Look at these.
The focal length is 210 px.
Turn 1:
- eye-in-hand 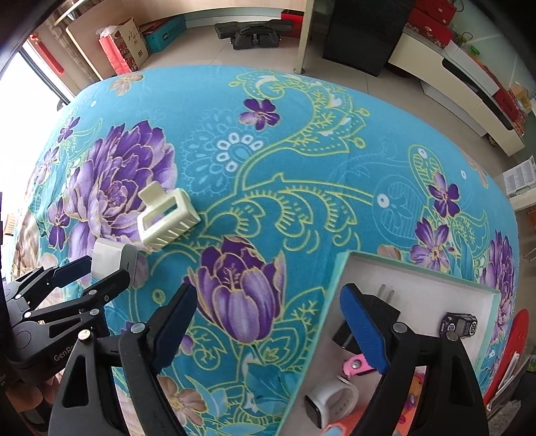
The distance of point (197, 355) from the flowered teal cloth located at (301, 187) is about 18.6 centimeters.
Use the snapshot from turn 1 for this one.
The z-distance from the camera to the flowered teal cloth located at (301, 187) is 18.4 centimeters.
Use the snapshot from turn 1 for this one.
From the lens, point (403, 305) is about 16.5 centimeters away.
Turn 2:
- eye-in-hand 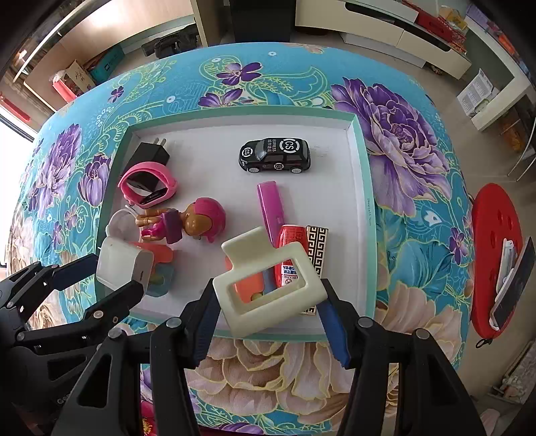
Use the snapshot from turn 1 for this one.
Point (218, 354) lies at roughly 16.0 centimeters from the camera.
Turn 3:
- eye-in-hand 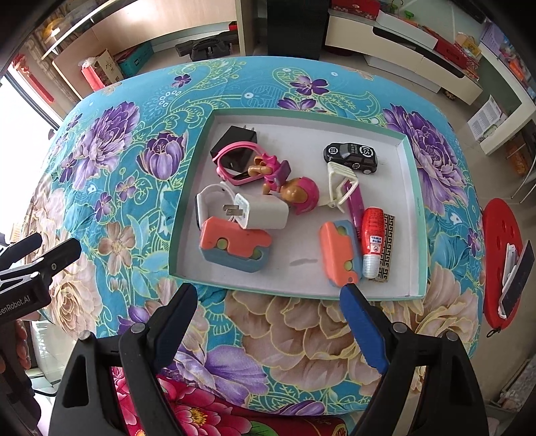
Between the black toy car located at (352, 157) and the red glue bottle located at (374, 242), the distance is 10.6 centimeters.
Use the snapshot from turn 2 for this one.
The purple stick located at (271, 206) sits 19.1 centimeters from the camera.
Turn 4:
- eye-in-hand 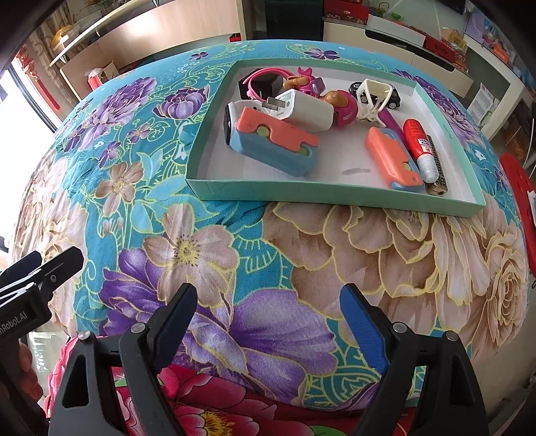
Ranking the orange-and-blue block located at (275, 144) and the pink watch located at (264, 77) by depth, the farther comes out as the pink watch.
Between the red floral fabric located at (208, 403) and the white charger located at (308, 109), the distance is 23.3 centimeters.
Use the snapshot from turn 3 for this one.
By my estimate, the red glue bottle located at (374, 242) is 19.1 centimeters from the camera.
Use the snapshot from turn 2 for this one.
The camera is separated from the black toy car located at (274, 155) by 18.4 centimeters.
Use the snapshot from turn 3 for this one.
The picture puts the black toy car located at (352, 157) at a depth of 22.3 centimeters.
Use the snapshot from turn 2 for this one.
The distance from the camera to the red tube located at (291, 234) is 16.5 centimeters.
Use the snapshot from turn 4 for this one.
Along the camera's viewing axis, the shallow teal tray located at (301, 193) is 14.7 centimeters out.
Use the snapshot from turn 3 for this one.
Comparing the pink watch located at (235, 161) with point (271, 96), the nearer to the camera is the pink watch located at (235, 161).
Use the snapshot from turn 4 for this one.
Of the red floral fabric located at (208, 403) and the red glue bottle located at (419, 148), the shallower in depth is the red floral fabric.
